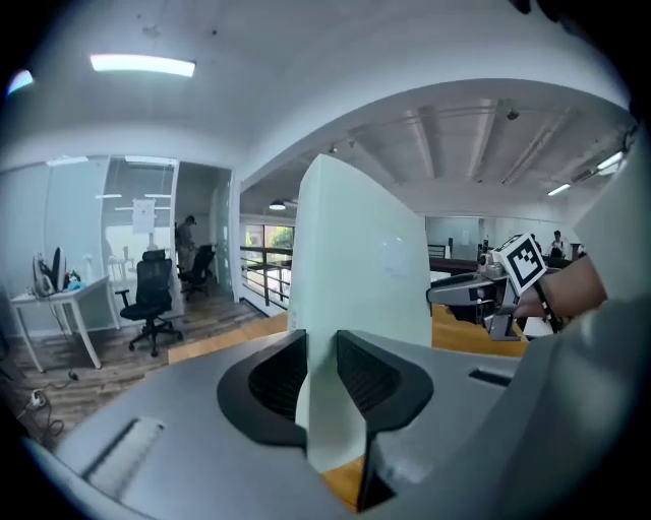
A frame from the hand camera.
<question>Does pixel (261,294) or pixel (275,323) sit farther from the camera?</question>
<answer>Pixel (261,294).</answer>
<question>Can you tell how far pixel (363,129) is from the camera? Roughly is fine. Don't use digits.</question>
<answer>Two hundred fifty-seven centimetres.</answer>
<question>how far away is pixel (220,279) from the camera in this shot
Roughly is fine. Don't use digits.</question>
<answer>Three hundred six centimetres.</answer>
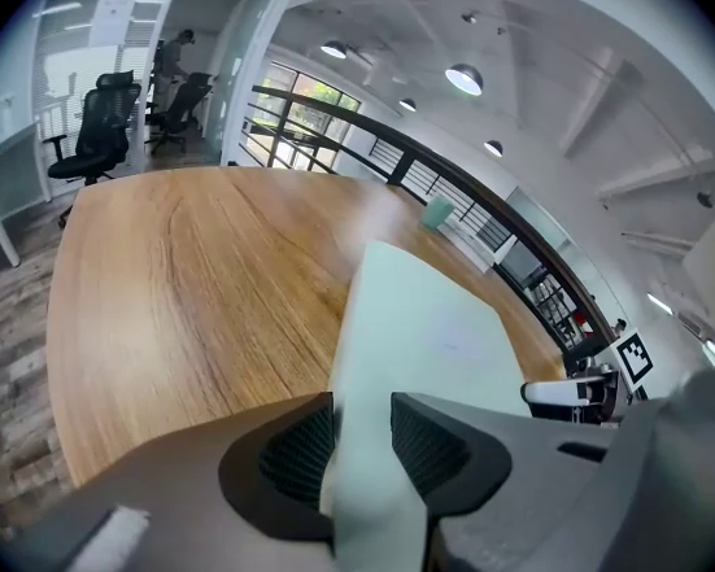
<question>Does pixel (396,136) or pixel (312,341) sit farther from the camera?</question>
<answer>Pixel (396,136).</answer>
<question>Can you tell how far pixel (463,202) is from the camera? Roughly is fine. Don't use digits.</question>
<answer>Five hundred seventy-one centimetres.</answer>
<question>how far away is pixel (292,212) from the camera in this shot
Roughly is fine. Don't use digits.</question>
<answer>Thirty centimetres.</answer>
